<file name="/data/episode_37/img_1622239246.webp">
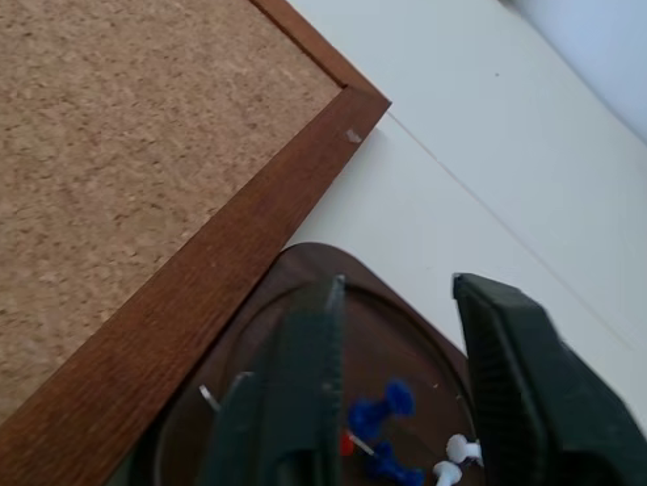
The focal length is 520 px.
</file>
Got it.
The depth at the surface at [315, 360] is 6.8cm.
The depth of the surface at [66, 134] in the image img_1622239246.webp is 11.7cm.
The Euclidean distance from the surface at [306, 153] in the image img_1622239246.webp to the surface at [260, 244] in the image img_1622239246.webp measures 4.5cm.
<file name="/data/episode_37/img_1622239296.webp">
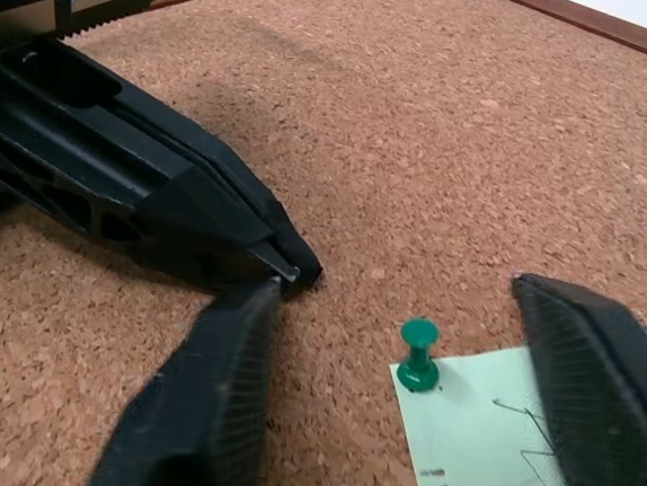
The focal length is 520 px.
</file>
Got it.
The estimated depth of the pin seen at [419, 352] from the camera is 9.0cm.
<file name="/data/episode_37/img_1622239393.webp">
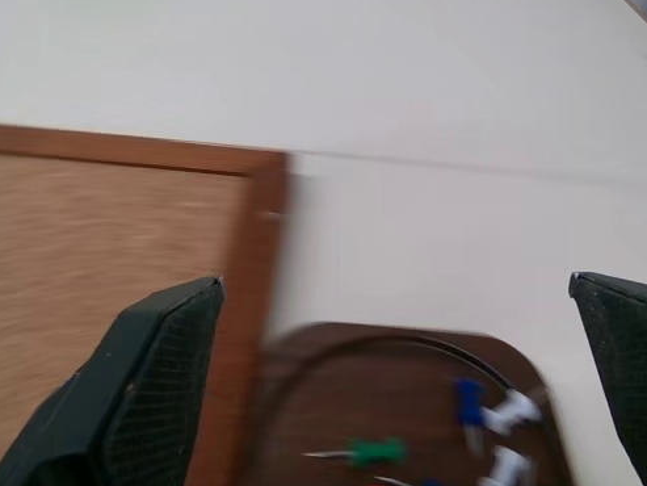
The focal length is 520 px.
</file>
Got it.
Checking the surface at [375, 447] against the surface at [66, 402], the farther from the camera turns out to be the surface at [375, 447].
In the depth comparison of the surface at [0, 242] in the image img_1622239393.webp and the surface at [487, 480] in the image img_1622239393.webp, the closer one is the surface at [487, 480] in the image img_1622239393.webp.
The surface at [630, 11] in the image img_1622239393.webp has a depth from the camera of 43.0cm.
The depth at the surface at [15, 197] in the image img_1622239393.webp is 20.2cm.
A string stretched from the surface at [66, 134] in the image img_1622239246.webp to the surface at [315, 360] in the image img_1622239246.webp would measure 8.5cm.
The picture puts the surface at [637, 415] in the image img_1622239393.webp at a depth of 7.8cm.
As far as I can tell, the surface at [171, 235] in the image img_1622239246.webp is 11.9cm from the camera.
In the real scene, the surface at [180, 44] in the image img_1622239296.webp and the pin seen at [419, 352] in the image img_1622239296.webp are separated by 16.3cm, point to point.
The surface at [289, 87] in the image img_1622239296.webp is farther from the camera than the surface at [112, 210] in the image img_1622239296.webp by 7.6cm.
